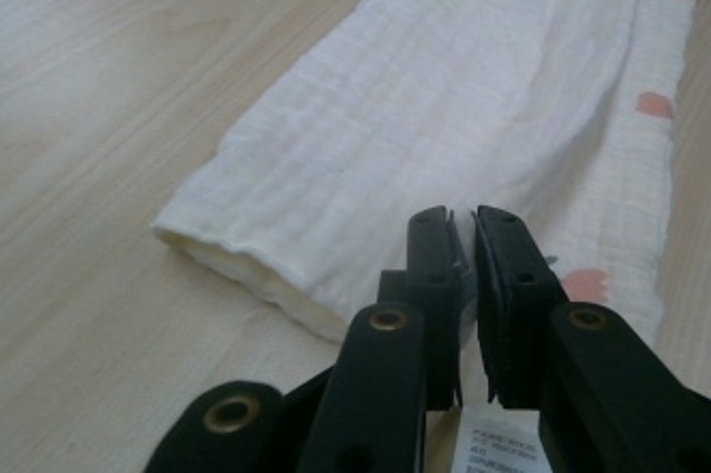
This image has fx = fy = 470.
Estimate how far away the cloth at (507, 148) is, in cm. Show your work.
Physical size ≈ 17.0 cm
Edges: (220, 147), (671, 150)
Size in the image = √((671 − 220)² + (150 − 147)²) = 451 px
Depth = focal length × physical size ÷ size in the image = 470 × 17.0 ÷ 451 = 17.7 cm
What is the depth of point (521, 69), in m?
0.19
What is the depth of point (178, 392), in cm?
12.0
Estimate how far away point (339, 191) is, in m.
0.15
